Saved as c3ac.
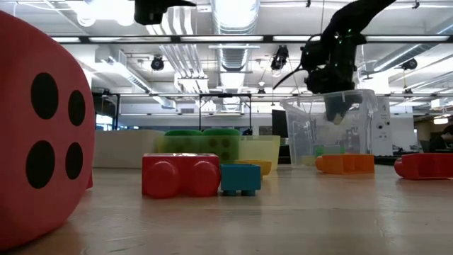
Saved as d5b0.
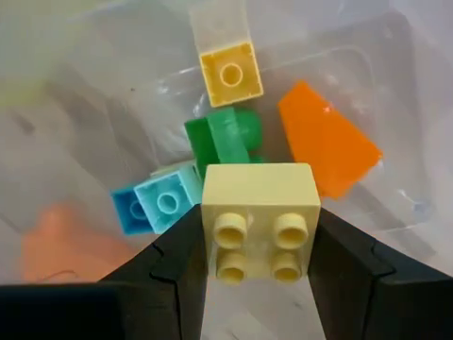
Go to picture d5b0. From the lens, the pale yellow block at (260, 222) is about 8.5cm away.
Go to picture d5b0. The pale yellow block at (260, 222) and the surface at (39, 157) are 21.8cm apart.
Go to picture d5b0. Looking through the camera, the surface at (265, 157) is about 21.0cm away.
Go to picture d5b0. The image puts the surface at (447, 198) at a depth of 19.8cm.
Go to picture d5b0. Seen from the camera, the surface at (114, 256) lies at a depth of 24.3cm.
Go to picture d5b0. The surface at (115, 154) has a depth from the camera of 22.7cm.
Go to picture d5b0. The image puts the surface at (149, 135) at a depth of 22.0cm.
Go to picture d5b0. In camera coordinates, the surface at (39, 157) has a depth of 23.8cm.
